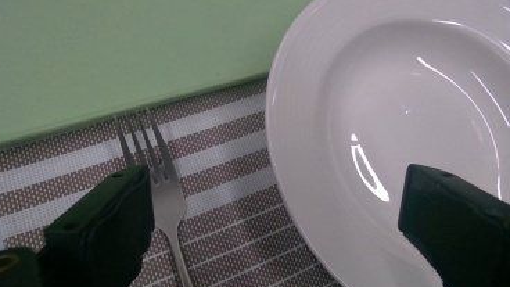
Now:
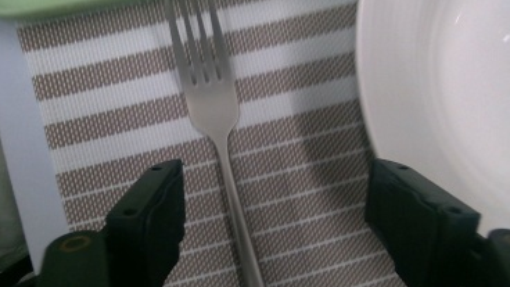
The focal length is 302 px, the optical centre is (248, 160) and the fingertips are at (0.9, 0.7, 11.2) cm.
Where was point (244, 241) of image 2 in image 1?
out of view
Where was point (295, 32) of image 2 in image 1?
[226, 134]
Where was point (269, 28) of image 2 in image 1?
[205, 133]
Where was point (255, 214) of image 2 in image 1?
out of view
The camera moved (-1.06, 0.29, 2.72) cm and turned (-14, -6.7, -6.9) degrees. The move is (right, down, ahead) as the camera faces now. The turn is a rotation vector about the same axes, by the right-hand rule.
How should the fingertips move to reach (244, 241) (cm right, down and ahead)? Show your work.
Same point in image 1: out of view, so can't triangulate
Depth ~ 14.0 cm
Right of the camera = (x - centre x) * depth / focal length = (244 - 248) * 14.0 / 302 = -0.2 cm
Down from the camera = (y - centre y) * depth / focal length = (241 - 160) * 14.0 / 302 = 3.8 cm
Offset = (right, down, depth) - fingertips = (-0.2, 3.8, 14.0) - (0.9, 0.7, 11.2) = (-1.1, 3.1, 2.8) cm
Between the fingers? no
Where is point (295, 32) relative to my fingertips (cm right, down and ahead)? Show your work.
Same point in image 1: (226, 134)
Lens distortion: small
Corrected for the turn = (226, 134) rotated by (14, 6.7, 6.9) degrees = (269, 56)
Shift in x = 269 - 295 = -26 px
Pixels from centre = 269 - 248 = 21 px
Depth = (focal length * move right - pixels from centre * move ahead) / shift = (302 * (-1.06) - 21 * 2.72) / (-26) = (-320.12 - 57.12) / (-26) = -377.24 / (-26) = 14.5 cm
Right of the camera = (x - centre x) * depth / focal length = (295 - 248) * 14.5 / 302 = 2.3 cm
Down from the camera = (y - centre y) * depth / focal length = (32 - 160) * 14.5 / 302 = -6.1 cm
Offset = (right, down, depth) - fingertips = (2.3, -6.1, 14.5) - (0.9, 0.7, 11.2) = (1.4, -6.8, 3.3) cm
Between the fingers? no
